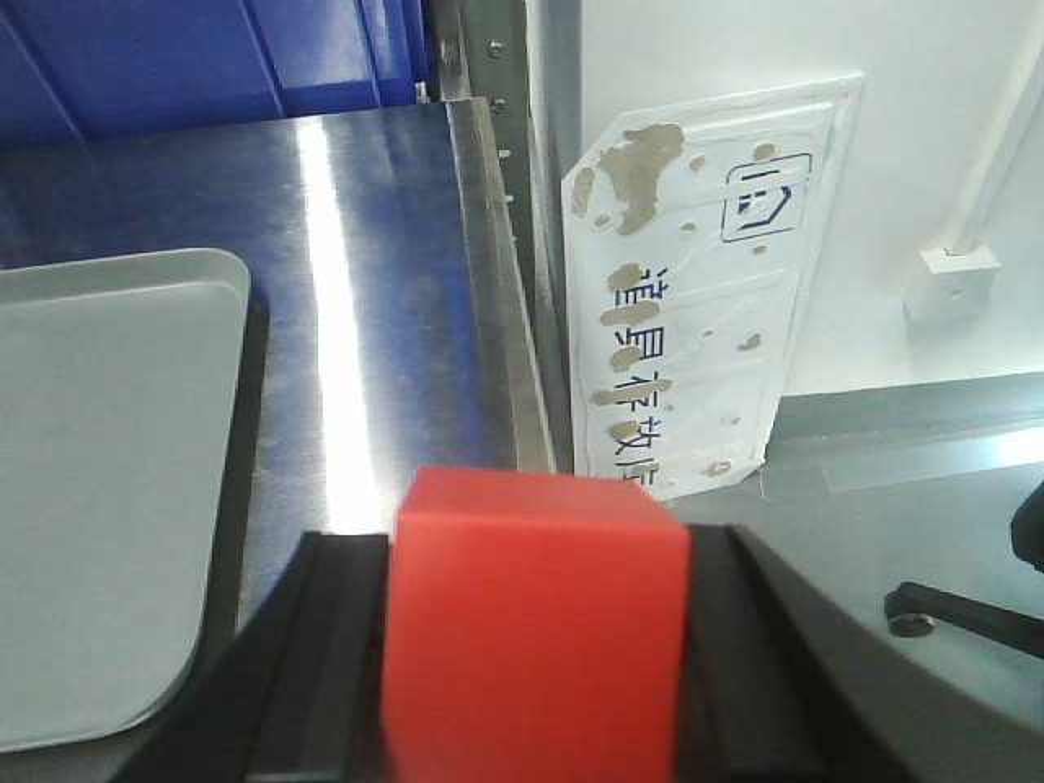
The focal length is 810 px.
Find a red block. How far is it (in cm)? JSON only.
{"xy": [539, 586], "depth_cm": 8.9}
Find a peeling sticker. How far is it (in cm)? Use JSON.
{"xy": [637, 163], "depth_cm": 81.3}
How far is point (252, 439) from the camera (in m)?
0.346
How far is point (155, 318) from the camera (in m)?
0.395
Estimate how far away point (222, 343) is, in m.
0.379
